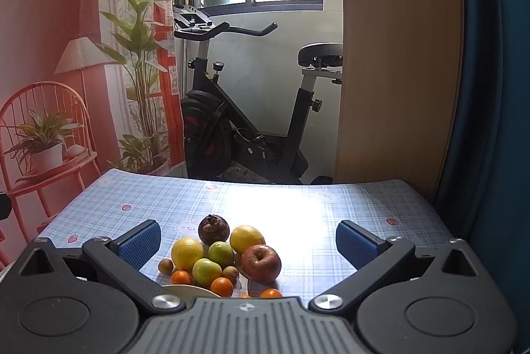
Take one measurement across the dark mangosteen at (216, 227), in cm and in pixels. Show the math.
Actual size: about 5.9 cm
Opposite edges: (198, 234), (228, 224)
Size in pixels = sqrt((228 - 198)^2 + (234 - 224)^2) = 32 px
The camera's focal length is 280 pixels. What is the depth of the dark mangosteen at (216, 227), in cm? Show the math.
Depth = focal length * actual size / size in pixels = 280 * 5.9 / 32 = 51.6 cm
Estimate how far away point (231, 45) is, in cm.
154.2
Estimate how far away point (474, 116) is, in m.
0.482
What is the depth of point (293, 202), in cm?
63.3
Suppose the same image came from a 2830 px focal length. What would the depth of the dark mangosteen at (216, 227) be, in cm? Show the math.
Depth = focal length * actual size / size in pixels = 2830 * 5.9 / 32 = 521.8 cm
